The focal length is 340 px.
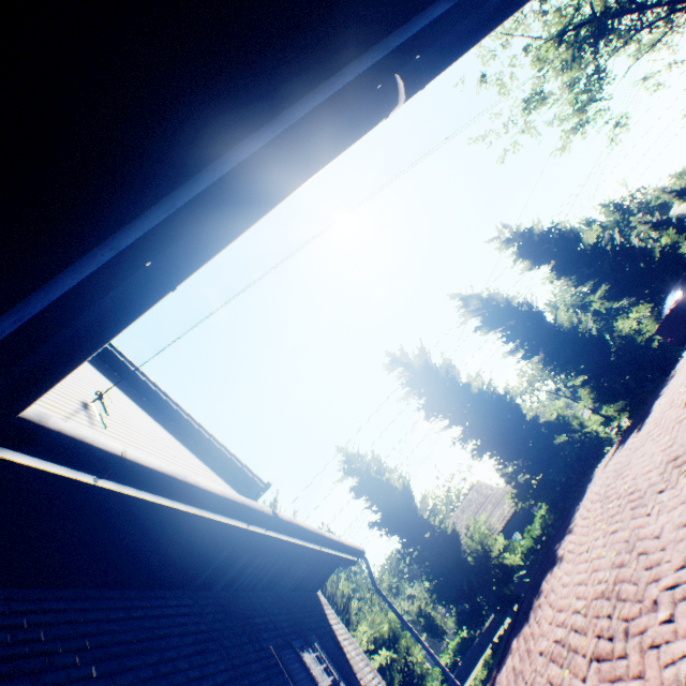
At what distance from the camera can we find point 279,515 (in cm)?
485

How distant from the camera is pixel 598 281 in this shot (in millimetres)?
18359

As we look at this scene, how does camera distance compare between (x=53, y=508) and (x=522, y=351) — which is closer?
(x=53, y=508)

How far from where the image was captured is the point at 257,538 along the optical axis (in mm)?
4641

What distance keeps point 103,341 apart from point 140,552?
2.74 m

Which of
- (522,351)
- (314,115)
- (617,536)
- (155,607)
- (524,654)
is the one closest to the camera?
(314,115)

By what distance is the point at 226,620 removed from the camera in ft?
15.4

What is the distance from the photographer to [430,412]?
16.5 meters

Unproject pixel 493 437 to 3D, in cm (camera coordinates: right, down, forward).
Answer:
(646, 407, 1471)

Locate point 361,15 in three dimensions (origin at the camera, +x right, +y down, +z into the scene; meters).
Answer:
(0.14, -2.45, 2.57)

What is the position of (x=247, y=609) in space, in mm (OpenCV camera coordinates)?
(-1478, 4104, 5285)

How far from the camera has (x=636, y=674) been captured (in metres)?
2.30

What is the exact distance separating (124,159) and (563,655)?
585cm

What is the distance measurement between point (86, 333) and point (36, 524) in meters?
1.83

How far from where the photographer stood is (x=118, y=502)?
281 centimetres

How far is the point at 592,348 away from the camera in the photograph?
15305mm

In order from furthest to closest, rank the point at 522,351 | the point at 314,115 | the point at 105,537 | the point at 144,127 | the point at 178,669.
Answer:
the point at 522,351 > the point at 178,669 > the point at 105,537 > the point at 314,115 > the point at 144,127

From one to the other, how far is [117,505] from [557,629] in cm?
516

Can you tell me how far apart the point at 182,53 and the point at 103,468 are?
282cm

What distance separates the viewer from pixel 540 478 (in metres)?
14.4

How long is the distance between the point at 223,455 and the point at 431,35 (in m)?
10.3

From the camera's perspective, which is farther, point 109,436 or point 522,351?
point 522,351

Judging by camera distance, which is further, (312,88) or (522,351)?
(522,351)
